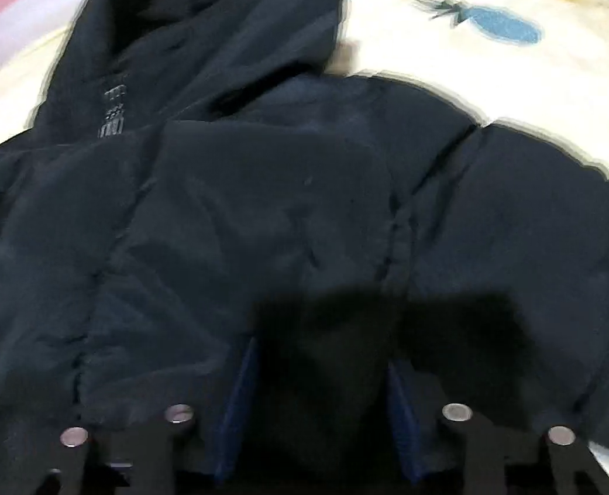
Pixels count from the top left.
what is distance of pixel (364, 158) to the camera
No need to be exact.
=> Pixel (364, 158) has a depth from the camera of 6 inches.
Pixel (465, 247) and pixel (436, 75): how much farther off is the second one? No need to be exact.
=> From the viewpoint, pixel (436, 75) is farther than pixel (465, 247) by approximately 6 inches.
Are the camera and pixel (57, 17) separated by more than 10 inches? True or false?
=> True.
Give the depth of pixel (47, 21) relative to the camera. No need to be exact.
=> From the lens, pixel (47, 21) is about 20 inches away.
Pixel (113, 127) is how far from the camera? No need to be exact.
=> The estimated depth of pixel (113, 127) from the camera is 8 inches.
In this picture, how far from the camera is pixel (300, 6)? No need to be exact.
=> Measured from the camera, pixel (300, 6) is 8 inches away.
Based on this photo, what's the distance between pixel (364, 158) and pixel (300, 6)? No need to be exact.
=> The actual distance between pixel (364, 158) and pixel (300, 6) is close to 6 inches.
